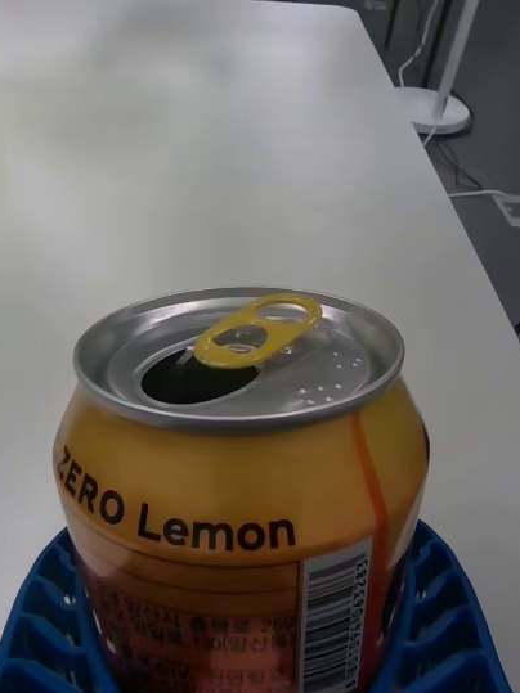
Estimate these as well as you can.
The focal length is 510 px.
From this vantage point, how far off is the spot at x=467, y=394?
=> 26.9 centimetres
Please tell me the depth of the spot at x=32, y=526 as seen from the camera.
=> 20.5 centimetres
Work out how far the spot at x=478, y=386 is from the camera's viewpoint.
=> 27.4 centimetres
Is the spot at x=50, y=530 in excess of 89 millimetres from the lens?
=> Yes
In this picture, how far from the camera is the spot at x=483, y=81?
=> 288.4 centimetres
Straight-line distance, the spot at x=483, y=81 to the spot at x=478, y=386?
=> 323.2 centimetres
